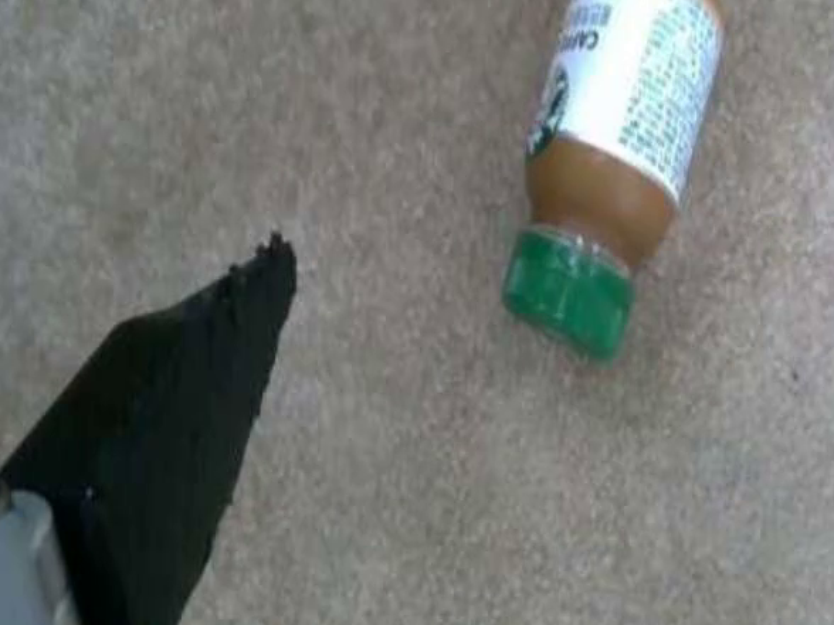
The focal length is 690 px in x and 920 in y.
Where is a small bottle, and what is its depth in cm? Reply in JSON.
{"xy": [643, 31], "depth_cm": 21.1}
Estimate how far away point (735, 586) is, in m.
0.231
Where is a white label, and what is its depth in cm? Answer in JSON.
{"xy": [633, 71], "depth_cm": 20.9}
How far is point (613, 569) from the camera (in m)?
0.235
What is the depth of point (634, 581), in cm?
23.4
